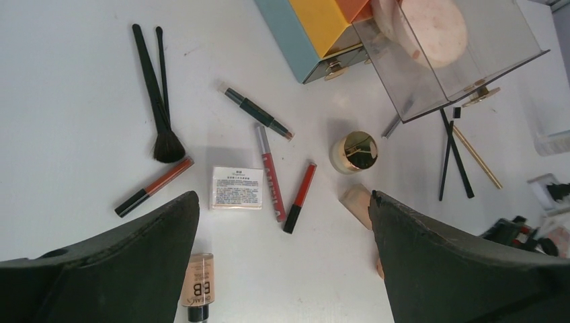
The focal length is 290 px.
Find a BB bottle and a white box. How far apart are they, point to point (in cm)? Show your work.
BB bottle: at (197, 286), depth ≈ 31.3 cm
White box: at (236, 188), depth ≈ 32.7 cm
Gap in the image plane ≈ 11.4 cm
Depth gap = 32.7 − 31.3 = 1.4 cm
Total distance = √(gap in the image plane² + depth gap²) = √(11.4² + 1.4²) = 11.5 cm
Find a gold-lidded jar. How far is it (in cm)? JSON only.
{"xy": [355, 151], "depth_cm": 39.8}
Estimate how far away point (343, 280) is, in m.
0.402
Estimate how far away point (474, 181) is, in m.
0.513
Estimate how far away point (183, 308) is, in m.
0.332
